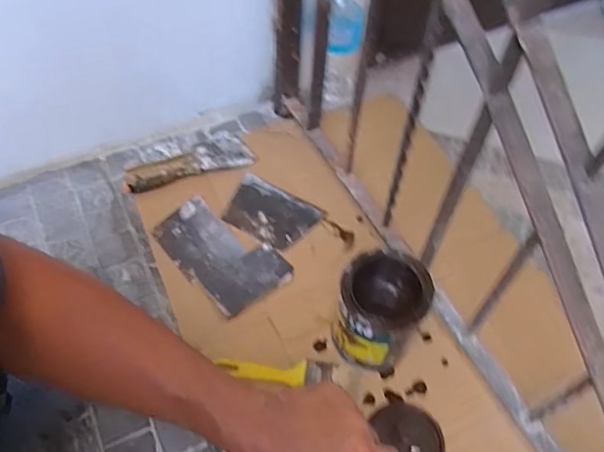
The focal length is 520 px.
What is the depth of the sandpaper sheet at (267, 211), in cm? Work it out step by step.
Opposite edges: (235, 190), (309, 230)
Real span ~ 12.9 cm
Apparent span = sqrt((309 - 235)**2 + (230 - 190)**2) = 84 px
Distance = focal length * real span / apparent span = 520 * 12.9 / 84 = 79.9 cm
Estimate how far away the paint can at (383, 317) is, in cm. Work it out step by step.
Opposite edges: (380, 248), (380, 372)
Real span ~ 15.1 cm
Apparent span = 372 - 248 = 124 px
Distance = focal length * real span / apparent span = 520 * 15.1 / 124 = 63.3 cm
